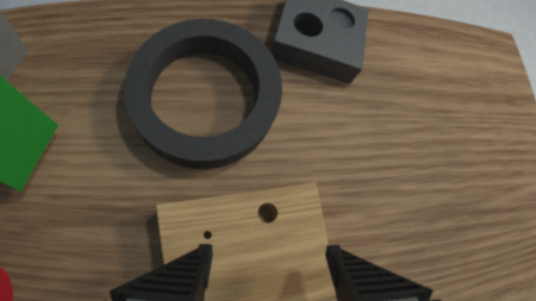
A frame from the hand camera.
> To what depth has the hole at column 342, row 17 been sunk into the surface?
5 mm
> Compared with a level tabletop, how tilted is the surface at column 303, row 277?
0°
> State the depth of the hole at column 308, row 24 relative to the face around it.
22 mm
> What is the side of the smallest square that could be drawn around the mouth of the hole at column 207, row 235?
5 mm
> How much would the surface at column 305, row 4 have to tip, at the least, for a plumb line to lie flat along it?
90°
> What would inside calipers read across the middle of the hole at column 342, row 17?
21 mm
